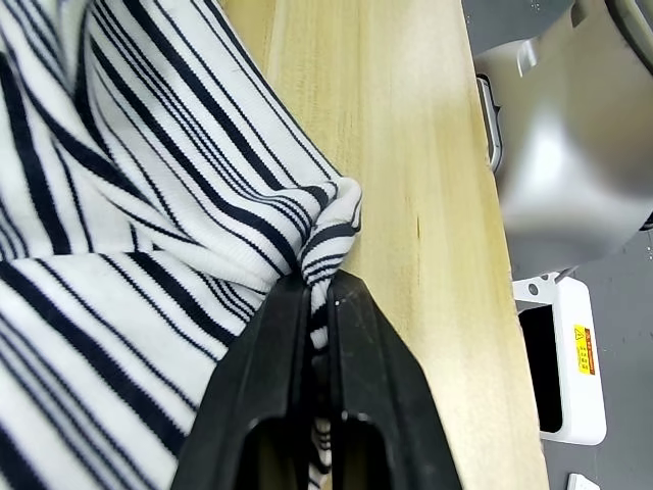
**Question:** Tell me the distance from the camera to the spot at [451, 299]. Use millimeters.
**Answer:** 114 mm

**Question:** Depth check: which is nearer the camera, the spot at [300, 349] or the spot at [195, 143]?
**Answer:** the spot at [300, 349]

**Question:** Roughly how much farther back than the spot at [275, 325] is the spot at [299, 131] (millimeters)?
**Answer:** 44 mm

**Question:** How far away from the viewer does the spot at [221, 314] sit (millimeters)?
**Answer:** 83 mm

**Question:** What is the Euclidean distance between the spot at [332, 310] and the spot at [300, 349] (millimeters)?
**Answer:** 12 mm

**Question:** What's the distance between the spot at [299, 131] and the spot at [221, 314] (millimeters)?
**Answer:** 69 mm

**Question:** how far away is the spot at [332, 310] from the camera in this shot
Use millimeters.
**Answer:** 70 mm

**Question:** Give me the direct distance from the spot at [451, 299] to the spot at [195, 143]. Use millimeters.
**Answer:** 102 mm

